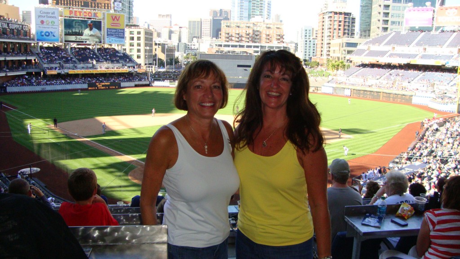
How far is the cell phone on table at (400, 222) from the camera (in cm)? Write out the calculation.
Edge pixels: (391, 218), (407, 225)
Real size ≈ 16.5 cm
Size in pixels = √((407 − 391)² + (225 − 218)²) = 17 px
Focal length ≈ 380 px
Depth = focal length × real size / size in pixels = 380 × 16.5 / 17 = 368.8 cm
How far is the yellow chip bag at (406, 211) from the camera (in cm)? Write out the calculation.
Edge pixels: (409, 204), (401, 218)
Real size ≈ 15.9 cm
Size in pixels = √((409 − 401)² + (218 − 204)²) = 16 px
Depth = focal length × real size / size in pixels = 380 × 15.9 / 16 = 377.6 cm
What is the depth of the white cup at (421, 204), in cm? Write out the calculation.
Edge pixels: (420, 196), (420, 211)
Real size ≈ 15.2 cm
Size in pixels = 211 − 196 = 15 px
Depth = focal length × real size / size in pixels = 380 × 15.2 / 15 = 385.1 cm
